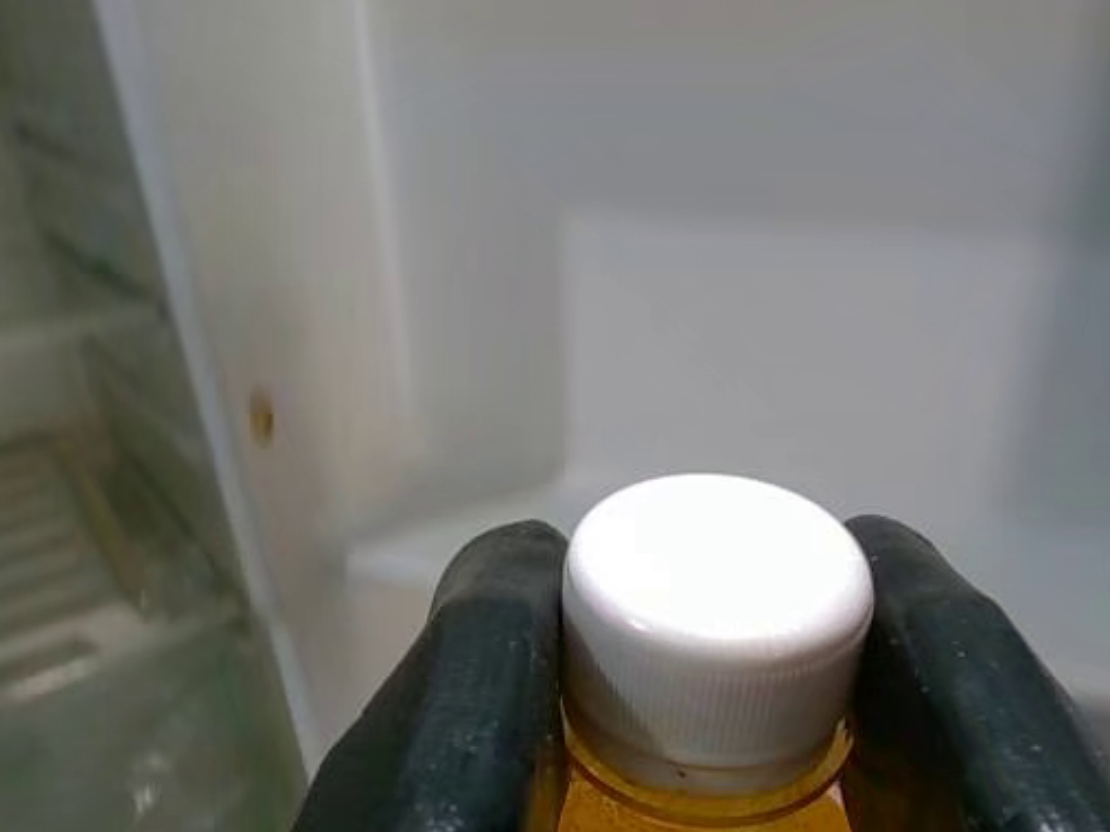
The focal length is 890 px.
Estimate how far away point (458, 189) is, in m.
0.286
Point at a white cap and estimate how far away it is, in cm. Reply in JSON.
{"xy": [714, 590], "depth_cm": 7.6}
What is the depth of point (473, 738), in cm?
6.1
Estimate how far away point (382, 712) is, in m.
0.065
